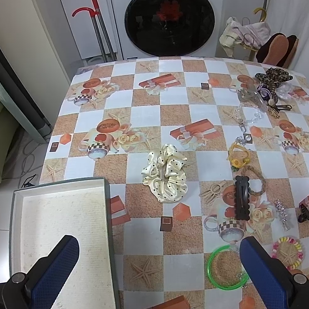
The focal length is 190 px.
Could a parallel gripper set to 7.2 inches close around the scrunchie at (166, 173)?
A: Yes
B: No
A
